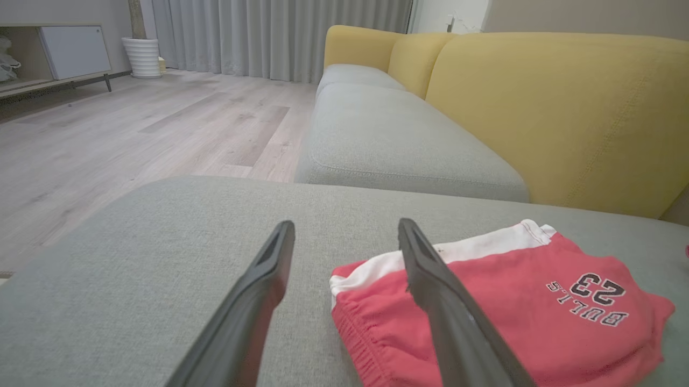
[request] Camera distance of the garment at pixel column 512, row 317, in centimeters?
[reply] It's about 19.3 cm away.
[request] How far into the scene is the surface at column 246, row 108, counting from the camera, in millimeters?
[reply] The surface at column 246, row 108 sits about 2105 mm away.
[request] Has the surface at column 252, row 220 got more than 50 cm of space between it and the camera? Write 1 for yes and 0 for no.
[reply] 0
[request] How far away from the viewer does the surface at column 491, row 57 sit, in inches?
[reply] Depth: 35.9 in.
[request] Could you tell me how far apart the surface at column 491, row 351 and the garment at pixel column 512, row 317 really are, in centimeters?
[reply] Around 17.6 cm.
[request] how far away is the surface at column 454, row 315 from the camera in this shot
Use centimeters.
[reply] The camera is 6.4 cm from the surface at column 454, row 315.
